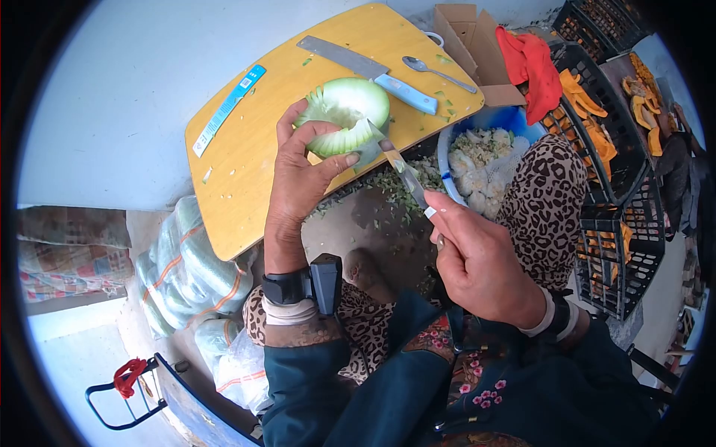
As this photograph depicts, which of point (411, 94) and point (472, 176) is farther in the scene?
point (472, 176)

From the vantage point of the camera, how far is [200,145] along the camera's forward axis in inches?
15.68

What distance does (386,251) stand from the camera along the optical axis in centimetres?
64.7

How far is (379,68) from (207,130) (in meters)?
0.40

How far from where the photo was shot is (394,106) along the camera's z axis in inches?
13.41

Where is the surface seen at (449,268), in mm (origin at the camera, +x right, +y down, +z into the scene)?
(71, 33, 188)

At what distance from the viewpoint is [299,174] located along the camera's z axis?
22.4cm

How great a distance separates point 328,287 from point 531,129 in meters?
0.65

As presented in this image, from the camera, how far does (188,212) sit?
51.1cm

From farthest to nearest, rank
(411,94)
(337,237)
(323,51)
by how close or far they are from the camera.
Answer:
(337,237)
(323,51)
(411,94)

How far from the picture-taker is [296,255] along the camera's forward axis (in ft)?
0.81

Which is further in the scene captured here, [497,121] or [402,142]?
[497,121]

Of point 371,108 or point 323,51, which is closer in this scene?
point 371,108

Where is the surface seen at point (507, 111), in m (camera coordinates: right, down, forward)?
(0.393, -0.330, 0.485)

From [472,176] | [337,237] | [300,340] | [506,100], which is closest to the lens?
[300,340]

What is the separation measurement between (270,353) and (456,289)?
8.67 inches

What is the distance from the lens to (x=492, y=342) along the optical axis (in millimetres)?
205

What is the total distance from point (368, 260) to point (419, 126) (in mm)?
391

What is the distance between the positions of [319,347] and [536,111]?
62.7 centimetres

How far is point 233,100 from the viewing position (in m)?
0.38

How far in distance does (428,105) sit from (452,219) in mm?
234

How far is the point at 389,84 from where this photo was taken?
32.3 centimetres

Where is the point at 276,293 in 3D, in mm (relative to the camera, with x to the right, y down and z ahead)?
(-96, 67, 226)
